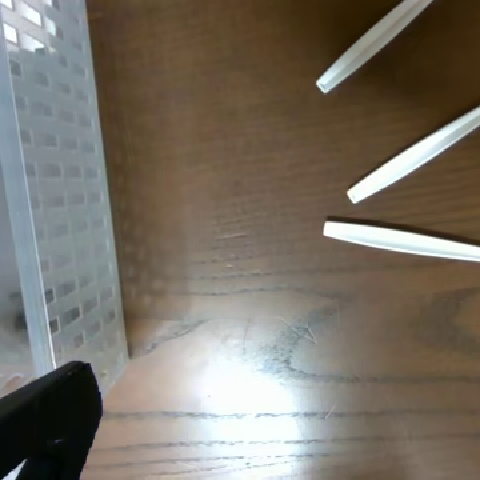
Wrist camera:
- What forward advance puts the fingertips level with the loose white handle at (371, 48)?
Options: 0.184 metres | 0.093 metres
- 0.184 metres
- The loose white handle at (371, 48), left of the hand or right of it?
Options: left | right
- right
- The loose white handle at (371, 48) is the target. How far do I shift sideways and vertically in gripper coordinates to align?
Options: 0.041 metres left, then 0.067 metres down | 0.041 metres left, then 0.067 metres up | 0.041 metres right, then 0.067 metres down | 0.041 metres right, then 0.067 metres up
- 0.041 metres right, then 0.067 metres up
